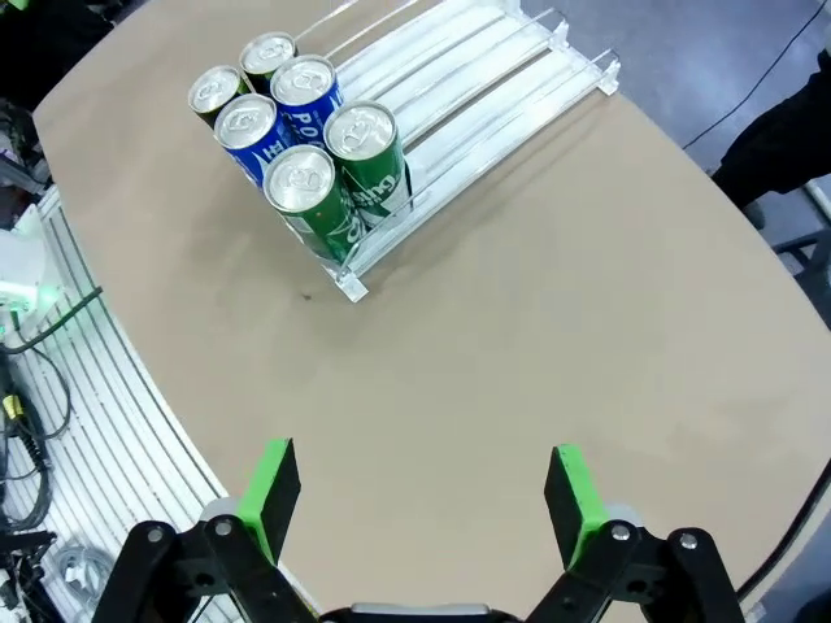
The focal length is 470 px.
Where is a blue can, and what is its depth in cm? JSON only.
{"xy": [304, 83], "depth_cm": 32.2}
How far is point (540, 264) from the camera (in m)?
0.427
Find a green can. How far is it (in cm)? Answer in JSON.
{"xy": [361, 136], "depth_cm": 30.9}
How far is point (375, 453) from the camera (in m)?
0.413
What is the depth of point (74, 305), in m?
0.611
